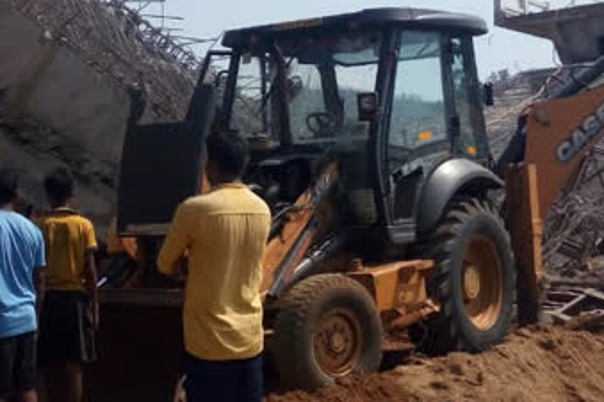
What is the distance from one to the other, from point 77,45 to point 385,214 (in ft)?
12.1

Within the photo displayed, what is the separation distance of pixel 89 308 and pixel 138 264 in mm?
1063

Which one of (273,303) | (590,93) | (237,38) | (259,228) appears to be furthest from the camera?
(590,93)

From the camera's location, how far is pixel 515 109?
686 inches

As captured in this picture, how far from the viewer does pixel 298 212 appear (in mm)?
7219

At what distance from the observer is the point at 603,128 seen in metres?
9.91

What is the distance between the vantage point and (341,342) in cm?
701

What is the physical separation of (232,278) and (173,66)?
6506mm

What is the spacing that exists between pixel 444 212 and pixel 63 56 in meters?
3.67

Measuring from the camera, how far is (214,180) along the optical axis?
4.84 m

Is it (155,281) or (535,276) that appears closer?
(155,281)

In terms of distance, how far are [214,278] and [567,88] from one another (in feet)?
21.2

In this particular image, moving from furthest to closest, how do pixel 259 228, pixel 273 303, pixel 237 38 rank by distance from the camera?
pixel 237 38, pixel 273 303, pixel 259 228

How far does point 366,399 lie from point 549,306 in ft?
14.5

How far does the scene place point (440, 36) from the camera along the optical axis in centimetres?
806

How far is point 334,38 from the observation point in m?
7.89

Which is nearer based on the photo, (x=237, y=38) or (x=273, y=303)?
(x=273, y=303)

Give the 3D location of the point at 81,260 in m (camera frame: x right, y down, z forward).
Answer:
(-1.15, 0.31, 6.31)

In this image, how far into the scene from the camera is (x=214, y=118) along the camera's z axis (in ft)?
26.2

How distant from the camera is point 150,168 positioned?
24.1ft

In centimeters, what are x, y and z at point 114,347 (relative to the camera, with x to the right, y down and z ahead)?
(-108, 84, 701)

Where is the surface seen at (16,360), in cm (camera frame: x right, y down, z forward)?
(-138, 77, 588)
